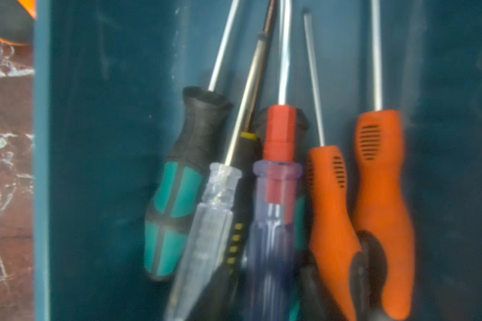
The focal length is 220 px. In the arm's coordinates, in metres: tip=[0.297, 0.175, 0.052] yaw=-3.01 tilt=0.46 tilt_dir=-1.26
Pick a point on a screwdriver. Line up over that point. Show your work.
Screwdriver: at (381, 219)
Going straight down, the gripper lands at: (265, 276)
Error right in the picture ≈ 0.054 m
Error up in the picture ≈ 0.022 m
Picture right, in the arm's axes = (cos(yaw), sin(yaw)) = (cos(-3.01), sin(-3.01)) = (-0.991, -0.131)
Picture up, in the arm's axes = (-sin(yaw), cos(yaw)) = (0.131, -0.991)
Move = error right · picture right + error up · picture up = 0.054 · (-0.991, -0.131) + 0.022 · (0.131, -0.991) = (-0.051, -0.029) m
Goal = tip + move = (0.297, 0.175) + (-0.051, -0.029) = (0.246, 0.146) m
Length of the move = √((-0.051)² + (-0.029)²) = 0.059 m
Already lined up (within 0.02 m)? 0.059 ≥ 0.02, so no
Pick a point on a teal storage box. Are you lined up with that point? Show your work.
Teal storage box: at (478, 26)
Going straight down, the gripper lands at: (265, 276)
Error right in the picture ≈ 0.087 m
Error up in the picture ≈ 0.099 m
Picture right, in the arm's axes = (cos(yaw), sin(yaw)) = (cos(-3.01), sin(-3.01)) = (-0.991, -0.131)
Picture up, in the arm's axes = (-sin(yaw), cos(yaw)) = (0.131, -0.991)
Move = error right · picture right + error up · picture up = 0.087 · (-0.991, -0.131) + 0.099 · (0.131, -0.991) = (-0.073, -0.110) m
Goal = tip + move = (0.297, 0.175) + (-0.073, -0.110) = (0.224, 0.065) m
Length of the move = √((-0.073)² + (-0.110)²) = 0.132 m
Lined up (within 0.02 m)? 0.132 ≥ 0.02, so no
